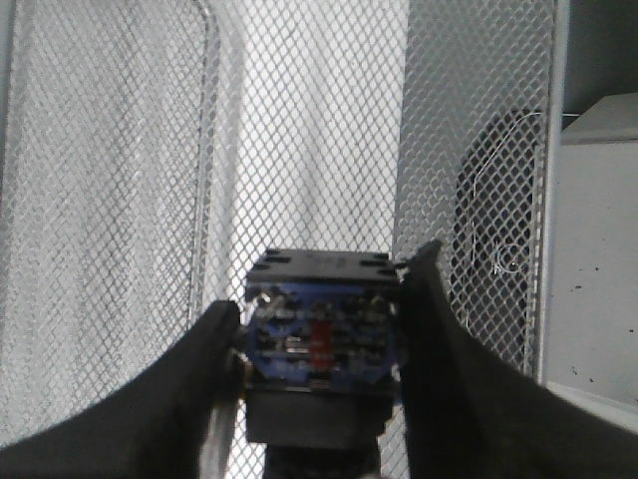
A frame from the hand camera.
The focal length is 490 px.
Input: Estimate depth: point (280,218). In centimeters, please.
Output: 26.3 cm.
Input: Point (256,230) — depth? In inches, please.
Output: 10.4 in.
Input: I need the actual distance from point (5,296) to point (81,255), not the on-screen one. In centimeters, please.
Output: 4.6 cm.
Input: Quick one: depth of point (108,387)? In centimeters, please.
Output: 25.8 cm.
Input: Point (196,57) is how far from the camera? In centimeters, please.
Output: 26.4 cm.
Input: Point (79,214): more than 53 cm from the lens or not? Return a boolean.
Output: False
